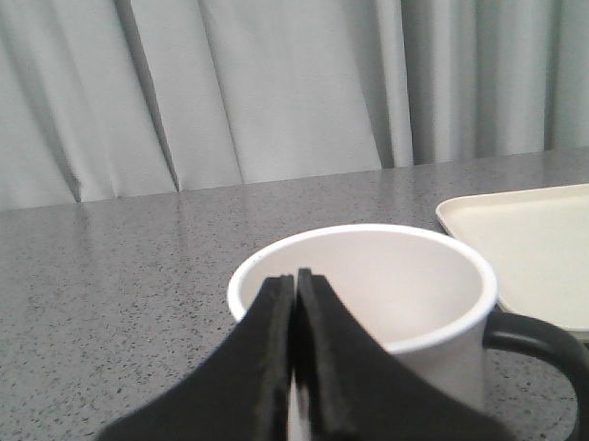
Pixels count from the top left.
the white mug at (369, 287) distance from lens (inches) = 9
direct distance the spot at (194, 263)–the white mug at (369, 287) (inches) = 9
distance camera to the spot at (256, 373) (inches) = 3
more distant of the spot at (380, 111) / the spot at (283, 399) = spot at (380, 111)
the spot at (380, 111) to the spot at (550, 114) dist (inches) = 9
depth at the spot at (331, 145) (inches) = 24
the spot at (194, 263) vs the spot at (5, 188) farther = spot at (5, 188)
